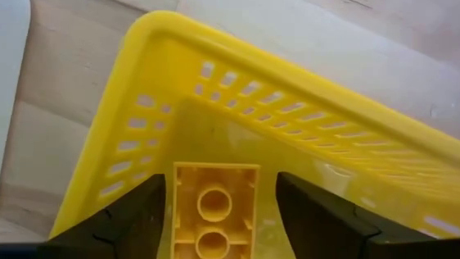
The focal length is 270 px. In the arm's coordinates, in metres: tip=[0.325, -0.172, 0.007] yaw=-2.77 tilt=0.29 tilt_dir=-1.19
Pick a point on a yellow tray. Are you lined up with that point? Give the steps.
Yellow tray: at (398, 167)
Spot straight below the gripper: (227, 188)
Gap right in the image ≈ 0.064 m
Gap up in the image ≈ 0.009 m
Image right, in the arm's axes = (cos(yaw), sin(yaw)) = (cos(-2.77), sin(-2.77)) = (-0.932, -0.363)
Image up, in the arm's axes = (-sin(yaw), cos(yaw)) = (0.363, -0.932)
Move = gap right * image right + gap up * image up = 0.064 * (-0.932, -0.363) + 0.009 * (0.363, -0.932) = (-0.056, -0.032) m
Target = tip + move = (0.325, -0.172) + (-0.056, -0.032) = (0.269, -0.204) m
Distance to move = sqrt((-0.056)^2 + (-0.032)^2) = 0.064 m
Lined up (within 0.02 m)? 0.064 >= 0.02, so no
